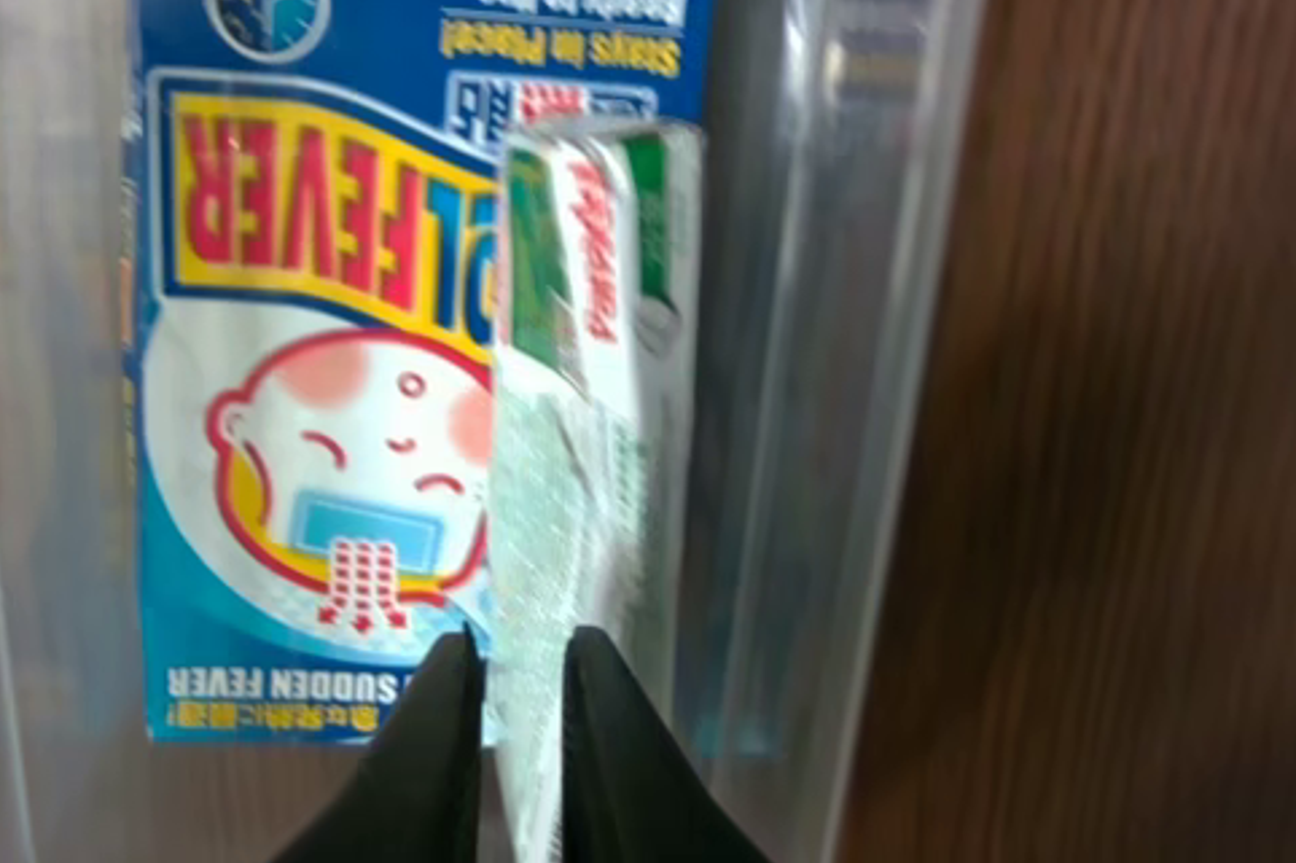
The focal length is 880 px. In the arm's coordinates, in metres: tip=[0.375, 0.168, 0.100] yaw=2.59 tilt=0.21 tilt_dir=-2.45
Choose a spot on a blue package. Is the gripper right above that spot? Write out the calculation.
Blue package: pixel (372, 28)
Going straight down, the gripper lands at: (496, 462)
Offset right in the image ≈ -0.021 m
Offset up in the image ≈ 0.081 m
Image right, in the arm's axes = (cos(yaw), sin(yaw)) = (cos(2.59), sin(2.59)) = (-0.852, 0.524)
Image up, in the arm's axes = (-sin(yaw), cos(yaw)) = (-0.524, -0.852)
Move = offset right × image right + offset up × image up = -0.021 × (-0.852, 0.524) + 0.081 × (-0.524, -0.852) = (-0.025, -0.080) m
Target = tip + move = (0.375, 0.168) + (-0.025, -0.080) = (0.350, 0.088) m
Length of the move = √((-0.025)² + (-0.080)²) = 0.084 m
Lined up (within 0.02 m)? 0.084 ≥ 0.02, so no
